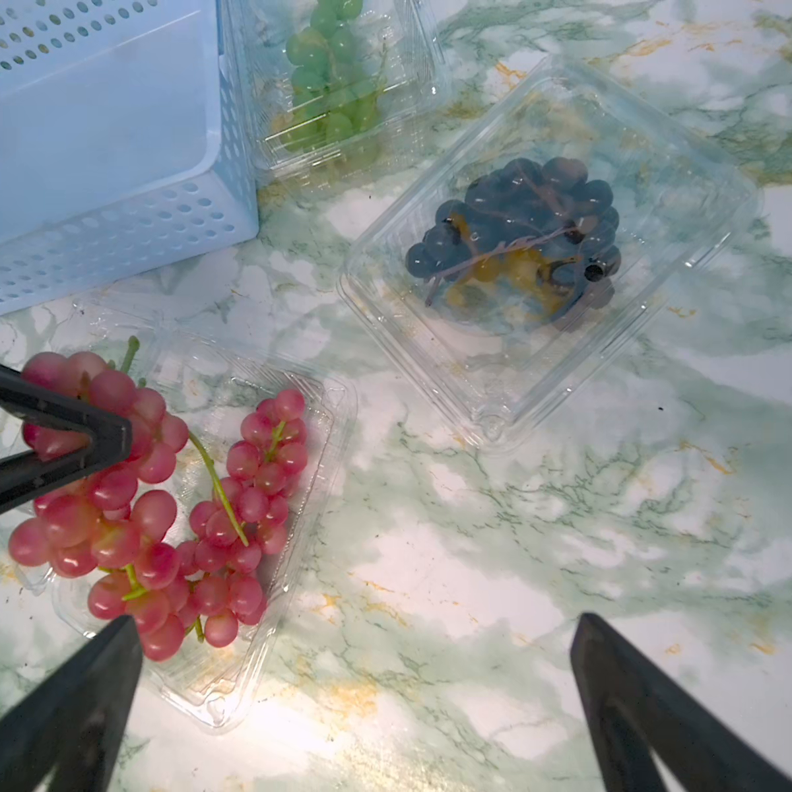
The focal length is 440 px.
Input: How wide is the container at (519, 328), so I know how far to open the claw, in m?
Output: About 0.227 meters across.
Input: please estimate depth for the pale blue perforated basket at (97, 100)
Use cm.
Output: Roughly 41.1 centimeters from the viewpoint.
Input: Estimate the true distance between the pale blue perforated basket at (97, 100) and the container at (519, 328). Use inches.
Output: I'd say 16.7 inches.
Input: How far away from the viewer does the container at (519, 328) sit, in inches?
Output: 10.7 inches.
